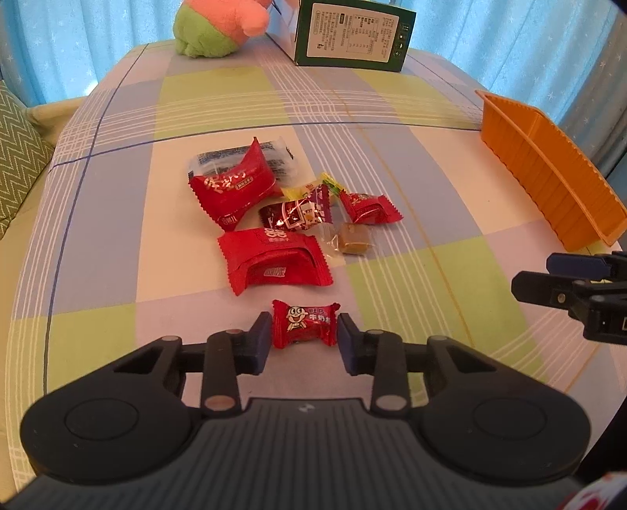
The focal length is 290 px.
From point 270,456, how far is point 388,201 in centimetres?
21.3

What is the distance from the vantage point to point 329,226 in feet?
0.720

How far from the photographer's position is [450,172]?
288mm

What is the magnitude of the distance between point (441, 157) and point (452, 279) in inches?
6.50

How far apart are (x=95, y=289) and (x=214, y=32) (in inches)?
15.81

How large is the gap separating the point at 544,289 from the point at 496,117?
28.3 centimetres

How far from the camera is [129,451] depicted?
3.9 cm

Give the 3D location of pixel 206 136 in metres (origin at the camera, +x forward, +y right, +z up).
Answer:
(0.265, -0.099, 0.111)

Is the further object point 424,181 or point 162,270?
point 424,181

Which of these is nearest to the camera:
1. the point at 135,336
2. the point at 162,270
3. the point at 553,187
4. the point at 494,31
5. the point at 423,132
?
the point at 135,336

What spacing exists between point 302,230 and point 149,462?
7.29 inches

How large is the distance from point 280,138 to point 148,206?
0.468 feet

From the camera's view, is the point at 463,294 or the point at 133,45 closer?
the point at 463,294

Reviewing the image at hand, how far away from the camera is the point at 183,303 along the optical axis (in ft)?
0.563

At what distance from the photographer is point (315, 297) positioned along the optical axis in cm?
18.7

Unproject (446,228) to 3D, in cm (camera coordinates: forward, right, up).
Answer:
(23.8, 12.4, 1.7)

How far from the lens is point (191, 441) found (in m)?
0.046

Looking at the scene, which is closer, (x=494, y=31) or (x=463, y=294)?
(x=463, y=294)

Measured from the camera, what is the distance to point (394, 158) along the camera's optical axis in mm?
283

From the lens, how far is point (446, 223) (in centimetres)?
24.1

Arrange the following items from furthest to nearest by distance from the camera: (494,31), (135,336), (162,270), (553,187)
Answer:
(494,31) > (553,187) > (162,270) > (135,336)

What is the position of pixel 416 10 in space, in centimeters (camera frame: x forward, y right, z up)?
(57.4, 30.9, 66.4)

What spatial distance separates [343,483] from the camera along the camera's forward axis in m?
0.038
